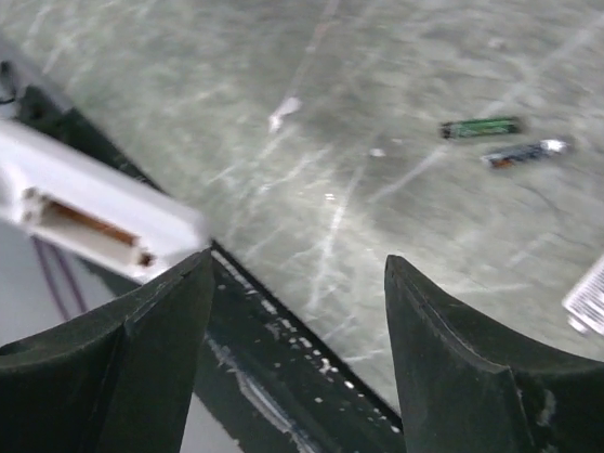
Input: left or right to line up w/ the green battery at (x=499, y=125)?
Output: right
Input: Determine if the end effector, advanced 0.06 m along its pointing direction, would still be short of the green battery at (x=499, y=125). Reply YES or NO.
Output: YES
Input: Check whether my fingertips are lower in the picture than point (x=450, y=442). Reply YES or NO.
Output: NO
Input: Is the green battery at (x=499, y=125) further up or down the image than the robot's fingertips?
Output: up
